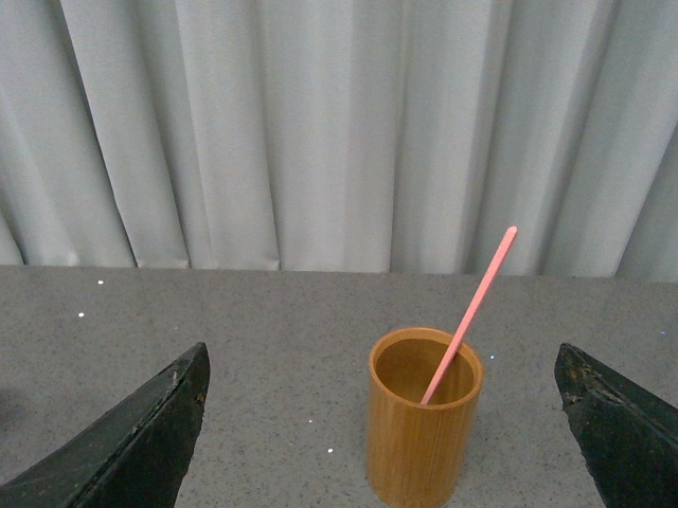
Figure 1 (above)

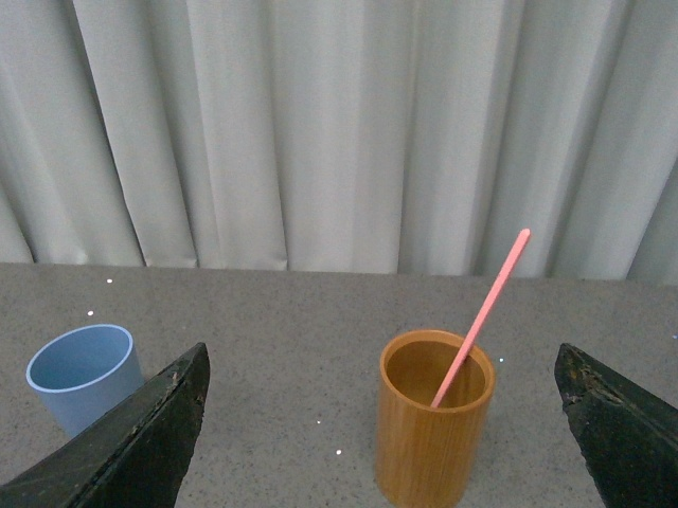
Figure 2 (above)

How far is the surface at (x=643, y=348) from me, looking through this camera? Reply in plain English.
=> Looking through the camera, the surface at (x=643, y=348) is about 50.1 cm away.
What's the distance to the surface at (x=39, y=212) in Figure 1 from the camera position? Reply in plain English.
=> The distance between the lens and the surface at (x=39, y=212) in Figure 1 is 63.4 cm.
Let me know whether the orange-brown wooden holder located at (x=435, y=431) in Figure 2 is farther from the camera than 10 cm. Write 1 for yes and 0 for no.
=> 1
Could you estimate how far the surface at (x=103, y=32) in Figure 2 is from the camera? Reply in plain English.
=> The camera is separated from the surface at (x=103, y=32) in Figure 2 by 47.1 cm.
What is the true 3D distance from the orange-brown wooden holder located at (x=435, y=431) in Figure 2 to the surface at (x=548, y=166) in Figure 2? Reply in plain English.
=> The Euclidean distance from the orange-brown wooden holder located at (x=435, y=431) in Figure 2 to the surface at (x=548, y=166) in Figure 2 measures 43.8 cm.
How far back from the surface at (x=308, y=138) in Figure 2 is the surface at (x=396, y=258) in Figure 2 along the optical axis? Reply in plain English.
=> The additional distance from the camera to the surface at (x=396, y=258) in Figure 2, beyond the surface at (x=308, y=138) in Figure 2, is 8.6 cm.
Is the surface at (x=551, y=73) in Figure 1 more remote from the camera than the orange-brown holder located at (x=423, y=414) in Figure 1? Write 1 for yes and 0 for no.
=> 1
